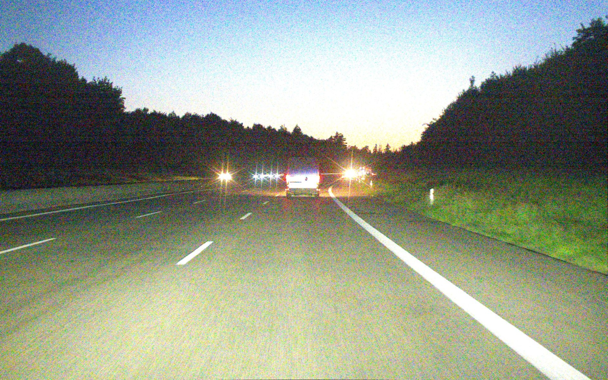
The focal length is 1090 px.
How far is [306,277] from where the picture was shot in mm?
15598

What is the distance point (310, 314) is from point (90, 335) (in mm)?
2638

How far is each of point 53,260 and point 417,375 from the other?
1078 centimetres

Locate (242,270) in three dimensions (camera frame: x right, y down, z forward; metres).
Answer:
(-0.91, 1.28, 16.60)

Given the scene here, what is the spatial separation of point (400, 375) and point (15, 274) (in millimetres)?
8796

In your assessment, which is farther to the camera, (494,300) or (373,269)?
(373,269)

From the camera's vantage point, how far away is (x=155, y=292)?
13.5m

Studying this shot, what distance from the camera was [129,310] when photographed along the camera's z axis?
11697 millimetres

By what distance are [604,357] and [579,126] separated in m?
45.1

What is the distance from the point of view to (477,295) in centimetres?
1370

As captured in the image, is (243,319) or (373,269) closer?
(243,319)

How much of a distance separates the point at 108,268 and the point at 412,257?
5.83 m

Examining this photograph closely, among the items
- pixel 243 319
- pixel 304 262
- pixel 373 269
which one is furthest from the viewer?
pixel 304 262

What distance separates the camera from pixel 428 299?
13326 millimetres

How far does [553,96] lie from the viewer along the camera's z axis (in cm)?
7622

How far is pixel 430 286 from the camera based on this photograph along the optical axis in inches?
579

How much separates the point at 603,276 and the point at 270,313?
6858 millimetres

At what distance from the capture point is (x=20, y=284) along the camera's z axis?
14182 mm

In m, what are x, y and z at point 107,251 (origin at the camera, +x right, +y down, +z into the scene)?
(-3.59, 1.20, 19.97)

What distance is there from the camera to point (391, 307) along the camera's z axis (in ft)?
40.2

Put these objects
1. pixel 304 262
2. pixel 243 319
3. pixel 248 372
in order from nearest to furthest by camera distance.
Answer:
pixel 248 372
pixel 243 319
pixel 304 262

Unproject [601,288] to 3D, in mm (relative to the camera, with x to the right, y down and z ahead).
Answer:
(4048, 1378, 14653)

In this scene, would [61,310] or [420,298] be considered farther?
[420,298]
